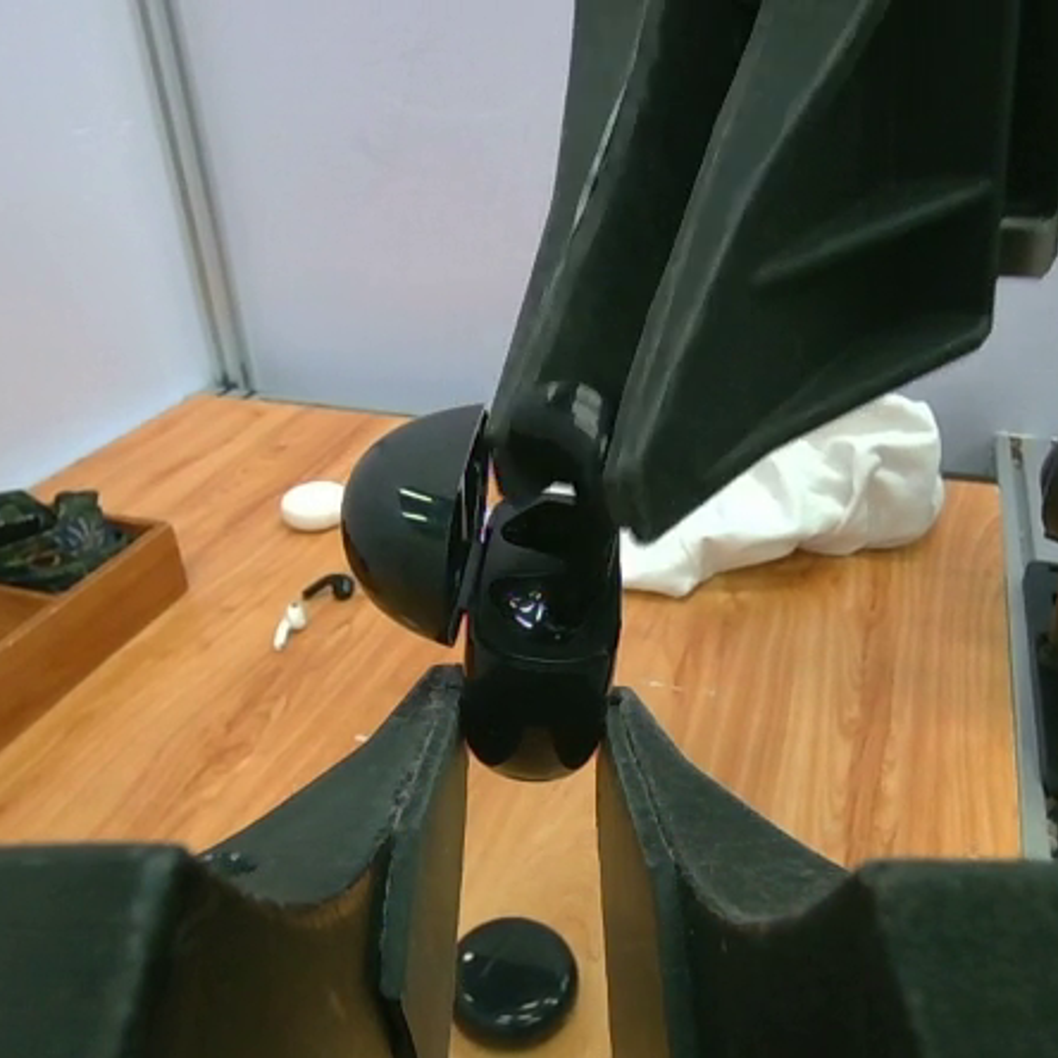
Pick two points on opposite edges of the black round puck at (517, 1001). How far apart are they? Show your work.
Physical size ≈ 4.5 cm
Endpoints: (517, 918), (517, 1047)
Size in pixels = 1047 − 918 = 129 px
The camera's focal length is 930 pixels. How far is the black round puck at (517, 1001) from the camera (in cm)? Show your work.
Distance from the camera = focal length × physical size ÷ size in pixels = 930 × 4.5 ÷ 129 = 32.4 cm
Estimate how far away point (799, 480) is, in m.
0.572
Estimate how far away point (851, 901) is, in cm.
3.7
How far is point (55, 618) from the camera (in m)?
0.490
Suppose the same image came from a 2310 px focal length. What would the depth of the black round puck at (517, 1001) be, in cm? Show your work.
Distance from the camera = focal length × physical size ÷ size in pixels = 2310 × 4.5 ÷ 129 = 80.6 cm
